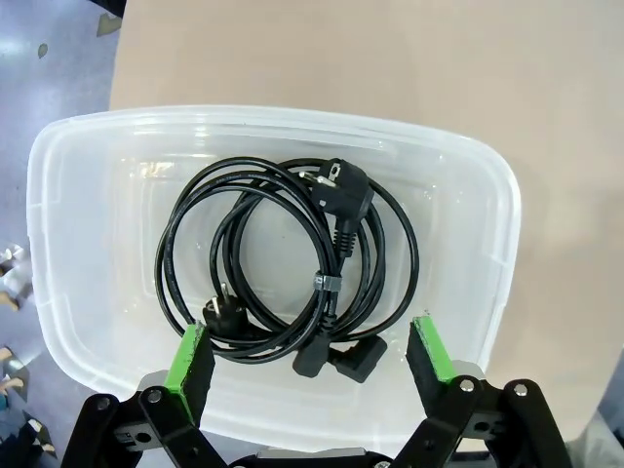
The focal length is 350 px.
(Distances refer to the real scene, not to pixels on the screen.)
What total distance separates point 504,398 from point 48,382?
7.900 feet

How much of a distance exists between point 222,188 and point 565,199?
304 millimetres

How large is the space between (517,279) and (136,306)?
37.2 centimetres

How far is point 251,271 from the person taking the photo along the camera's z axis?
0.310 metres

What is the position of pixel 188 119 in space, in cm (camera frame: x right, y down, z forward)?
(-6.9, -6.8, 18.5)

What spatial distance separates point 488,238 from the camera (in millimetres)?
188

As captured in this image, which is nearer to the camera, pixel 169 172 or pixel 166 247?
pixel 166 247

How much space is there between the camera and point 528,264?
28.4 cm

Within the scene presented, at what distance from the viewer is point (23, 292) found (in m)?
1.503

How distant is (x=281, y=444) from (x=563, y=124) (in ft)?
1.153

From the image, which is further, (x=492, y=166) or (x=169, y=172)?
(x=169, y=172)

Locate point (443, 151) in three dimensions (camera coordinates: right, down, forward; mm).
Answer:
(70, -47, 175)

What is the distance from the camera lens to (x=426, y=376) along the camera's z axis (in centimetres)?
11.1

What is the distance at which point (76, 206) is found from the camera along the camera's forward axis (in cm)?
25.0

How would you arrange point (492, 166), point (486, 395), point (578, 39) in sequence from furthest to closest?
1. point (578, 39)
2. point (492, 166)
3. point (486, 395)

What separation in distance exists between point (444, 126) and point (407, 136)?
124 millimetres

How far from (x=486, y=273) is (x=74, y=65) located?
174.6 centimetres

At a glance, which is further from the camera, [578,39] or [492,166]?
[578,39]

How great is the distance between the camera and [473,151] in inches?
6.61

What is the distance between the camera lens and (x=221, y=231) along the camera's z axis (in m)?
0.277

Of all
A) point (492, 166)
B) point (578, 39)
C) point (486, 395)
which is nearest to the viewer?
point (486, 395)

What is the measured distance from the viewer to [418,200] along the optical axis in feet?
0.929

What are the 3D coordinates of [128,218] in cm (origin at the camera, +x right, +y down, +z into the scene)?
(-17.6, -2.0, 31.0)
